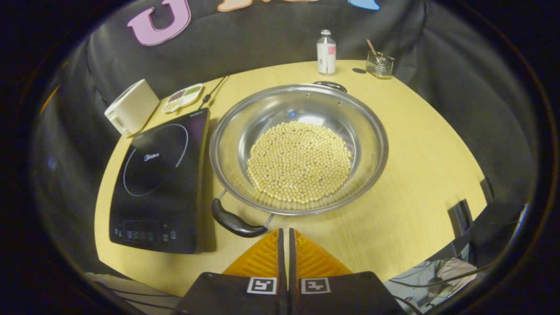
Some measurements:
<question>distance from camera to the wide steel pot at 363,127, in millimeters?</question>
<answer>268</answer>
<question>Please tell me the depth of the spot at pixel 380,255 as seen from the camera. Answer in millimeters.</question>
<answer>175</answer>
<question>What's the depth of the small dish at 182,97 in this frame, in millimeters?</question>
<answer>508</answer>
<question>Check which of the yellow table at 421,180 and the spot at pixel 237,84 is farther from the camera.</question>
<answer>spot at pixel 237,84</answer>
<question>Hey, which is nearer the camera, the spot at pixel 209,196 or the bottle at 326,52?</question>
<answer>spot at pixel 209,196</answer>
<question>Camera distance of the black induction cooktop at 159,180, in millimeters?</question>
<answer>255</answer>
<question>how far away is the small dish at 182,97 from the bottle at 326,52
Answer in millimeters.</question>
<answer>524</answer>
